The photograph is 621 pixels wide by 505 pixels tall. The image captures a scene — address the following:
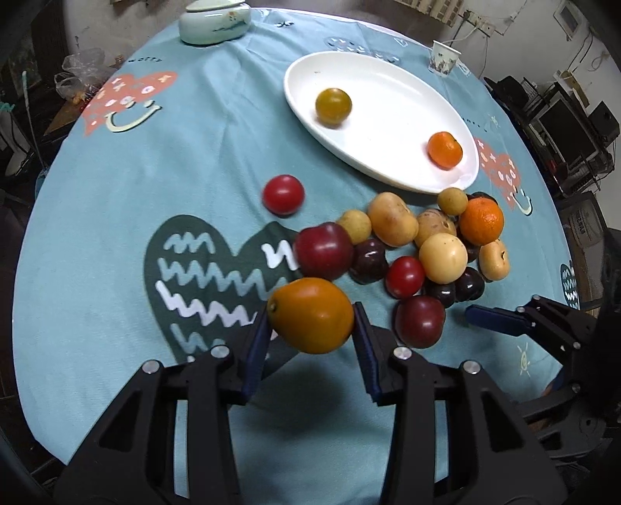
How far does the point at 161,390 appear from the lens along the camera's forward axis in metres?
0.057

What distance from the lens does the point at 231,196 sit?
0.586 feet

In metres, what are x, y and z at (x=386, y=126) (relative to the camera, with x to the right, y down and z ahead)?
(0.090, -0.142, 0.248)

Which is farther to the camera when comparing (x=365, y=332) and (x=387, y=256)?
(x=387, y=256)

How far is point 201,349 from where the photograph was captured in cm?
13.4

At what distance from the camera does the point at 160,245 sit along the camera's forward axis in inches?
6.02

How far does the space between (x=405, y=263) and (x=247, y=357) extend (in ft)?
0.426

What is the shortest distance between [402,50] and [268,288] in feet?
1.993

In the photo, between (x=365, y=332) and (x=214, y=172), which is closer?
(x=365, y=332)

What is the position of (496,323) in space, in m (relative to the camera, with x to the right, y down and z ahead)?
(0.143, 0.059, 0.136)

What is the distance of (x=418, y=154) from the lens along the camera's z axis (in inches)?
9.50

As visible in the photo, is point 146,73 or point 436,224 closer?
point 436,224

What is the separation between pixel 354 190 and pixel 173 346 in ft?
0.627

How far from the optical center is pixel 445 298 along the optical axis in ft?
0.545

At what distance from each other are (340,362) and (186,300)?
0.373ft

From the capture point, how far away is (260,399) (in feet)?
0.430

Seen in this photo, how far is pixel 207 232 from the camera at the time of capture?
0.164m
